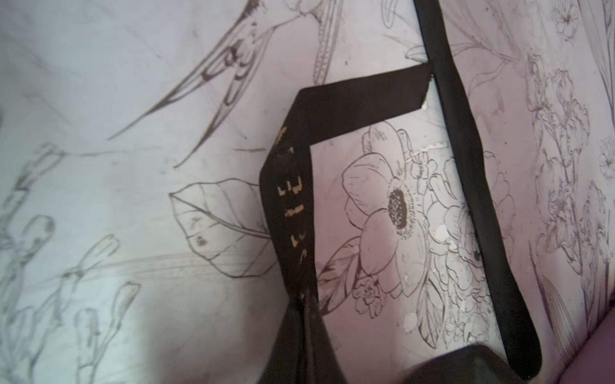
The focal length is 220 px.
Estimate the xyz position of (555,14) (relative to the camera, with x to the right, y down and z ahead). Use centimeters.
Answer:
(24.8, -15.7, 21.1)

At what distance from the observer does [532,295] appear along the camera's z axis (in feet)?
0.629

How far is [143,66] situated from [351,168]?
0.325 ft

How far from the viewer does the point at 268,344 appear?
9.9cm

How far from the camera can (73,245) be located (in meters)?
0.073

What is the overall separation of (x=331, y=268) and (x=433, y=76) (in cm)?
13.4

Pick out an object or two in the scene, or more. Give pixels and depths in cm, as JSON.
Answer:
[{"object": "ribbon", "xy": [289, 205], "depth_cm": 9.9}]

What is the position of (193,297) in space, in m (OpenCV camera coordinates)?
(-0.044, 0.042, 0.087)

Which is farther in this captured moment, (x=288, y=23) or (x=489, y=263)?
(x=489, y=263)

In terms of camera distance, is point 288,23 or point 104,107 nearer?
point 104,107

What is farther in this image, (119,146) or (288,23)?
(288,23)

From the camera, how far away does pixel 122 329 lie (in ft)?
0.256

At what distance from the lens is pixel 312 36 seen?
108 mm

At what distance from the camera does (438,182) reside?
145 mm

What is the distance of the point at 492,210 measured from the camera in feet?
0.531

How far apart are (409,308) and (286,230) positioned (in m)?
0.096

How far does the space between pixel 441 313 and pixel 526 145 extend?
0.522ft

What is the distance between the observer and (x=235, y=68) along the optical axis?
3.69 inches
